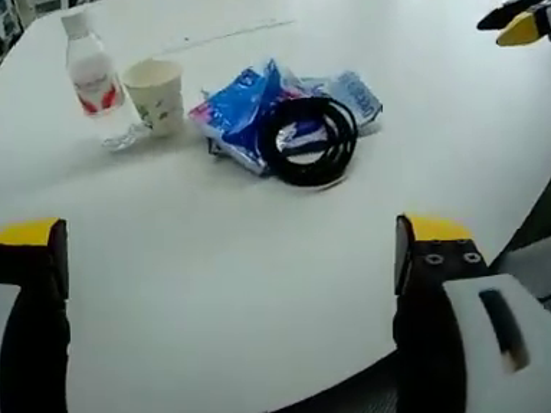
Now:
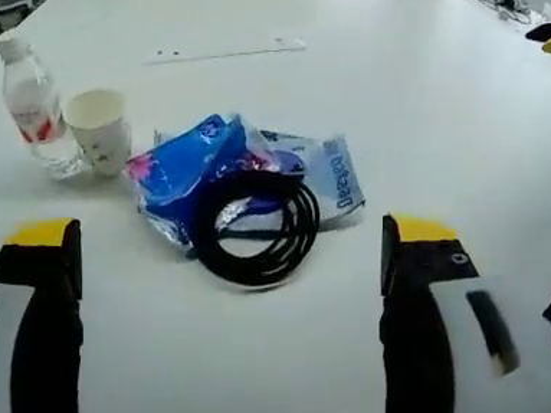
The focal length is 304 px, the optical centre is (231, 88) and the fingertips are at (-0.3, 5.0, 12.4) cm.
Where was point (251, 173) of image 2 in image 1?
[293, 101]
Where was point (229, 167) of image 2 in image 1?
[273, 102]
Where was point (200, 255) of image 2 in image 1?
[273, 170]
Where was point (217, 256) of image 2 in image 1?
[286, 167]
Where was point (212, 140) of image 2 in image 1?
[251, 87]
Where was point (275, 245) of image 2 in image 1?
[326, 152]
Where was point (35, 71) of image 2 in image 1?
[97, 45]
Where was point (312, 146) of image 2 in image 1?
[329, 81]
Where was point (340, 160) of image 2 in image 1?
[354, 84]
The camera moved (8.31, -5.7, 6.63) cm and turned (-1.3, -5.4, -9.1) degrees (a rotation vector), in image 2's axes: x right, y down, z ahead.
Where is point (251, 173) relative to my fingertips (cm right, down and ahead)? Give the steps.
Same point in image 1: (293, 101)
Lens distortion: small
Without the rotation = (293, 101) rotated by (1.3, 5.4, 9.1) degrees = (321, 107)
Parallax in x = 321 - 251 = 70 px
Pixels from centre = 321 - 231 = 90 px
Depth = (focal length · move right - pixels from centre · move ahead) / parallax = (304 · 8.31 - 90 · 6.63) / 70 = (2526.24 - 596.7) / 70 = 1929.54 / 70 = 27.6 cm
Right of the camera ≈ 1.8 cm
Down from the camera ≈ 7.9 cm
From the fingertips = (right, down, depth) - fingertips = (1.8, 7.9, 27.6) - (-0.3, 5.0, 12.4) = (2.1, 2.9, 15.2) cm
Would the fingertips close on that exact spot? no
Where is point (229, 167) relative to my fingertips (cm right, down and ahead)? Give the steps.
Same point in image 1: (273, 102)
Lens distortion: small
Without the rotation = (273, 102) rotated by (1.3, 5.4, 9.1) degrees = (300, 104)
Parallax in x = 300 - 229 = 71 px
Pixels from centre = 300 - 231 = 69 px
Depth = (focal length · move right - pixels from centre · move ahead) / parallax = (304 · 8.31 - 69 · 6.63) / 71 = (2526.24 - 457.47) / 71 = 2068.77 / 71 = 29.1 cm
Right of the camera ≈ -0.2 cm
Down from the camera ≈ 7.8 cm
From the fingertips = (right, down, depth) - fingertips = (-0.2, 7.8, 29.1) - (-0.3, 5.0, 12.4) = (0.1, 2.8, 16.7) cm
Would the fingertips close on that exact spot? no
